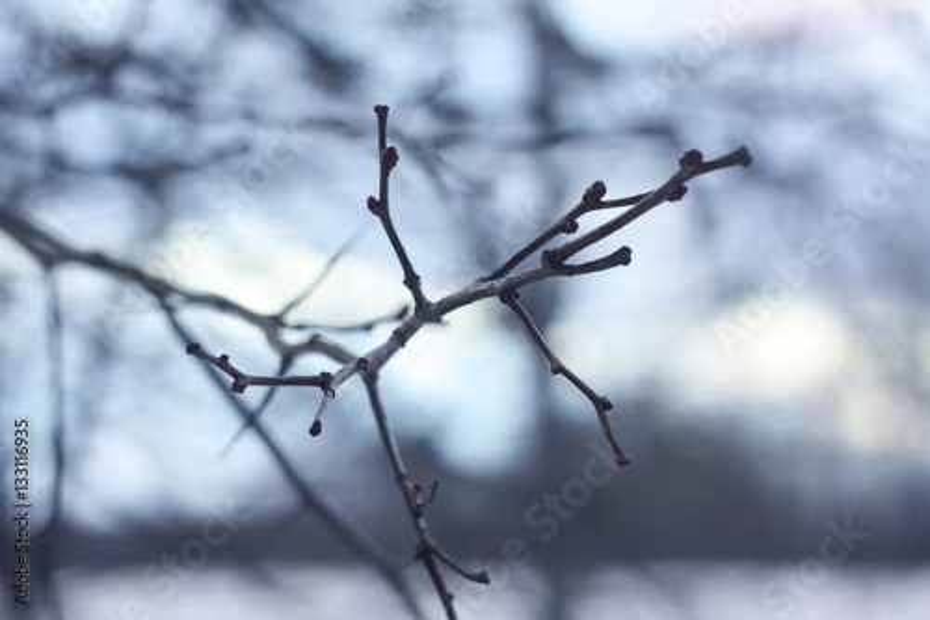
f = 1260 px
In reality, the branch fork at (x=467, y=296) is 7.3 cm wide.
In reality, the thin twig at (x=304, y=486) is 0.4 cm wide.
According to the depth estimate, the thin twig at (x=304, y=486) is 40.1 cm from the camera.
